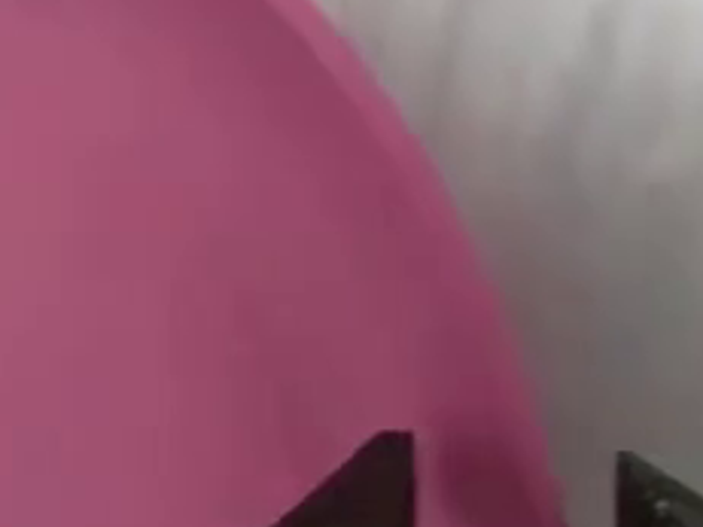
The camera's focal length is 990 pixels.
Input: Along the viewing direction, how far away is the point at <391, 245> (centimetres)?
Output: 11.8 centimetres
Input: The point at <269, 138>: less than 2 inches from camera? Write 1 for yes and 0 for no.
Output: 0
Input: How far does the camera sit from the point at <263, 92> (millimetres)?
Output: 122 millimetres
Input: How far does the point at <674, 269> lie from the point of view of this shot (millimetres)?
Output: 113 millimetres
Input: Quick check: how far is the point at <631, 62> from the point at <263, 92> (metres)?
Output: 0.044 metres
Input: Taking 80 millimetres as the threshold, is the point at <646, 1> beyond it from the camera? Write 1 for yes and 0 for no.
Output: 1
